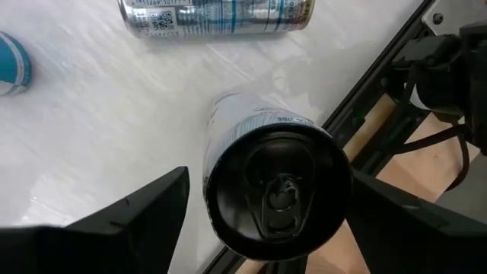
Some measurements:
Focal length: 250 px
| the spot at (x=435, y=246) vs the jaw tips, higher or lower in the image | lower |
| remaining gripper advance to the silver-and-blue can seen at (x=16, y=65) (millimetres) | 97 |
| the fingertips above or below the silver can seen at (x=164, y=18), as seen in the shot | below |
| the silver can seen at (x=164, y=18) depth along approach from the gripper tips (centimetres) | 9.3 |
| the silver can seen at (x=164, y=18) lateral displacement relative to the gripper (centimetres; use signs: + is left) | 6.5 |
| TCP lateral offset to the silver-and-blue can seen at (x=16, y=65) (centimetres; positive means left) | 18.3 |
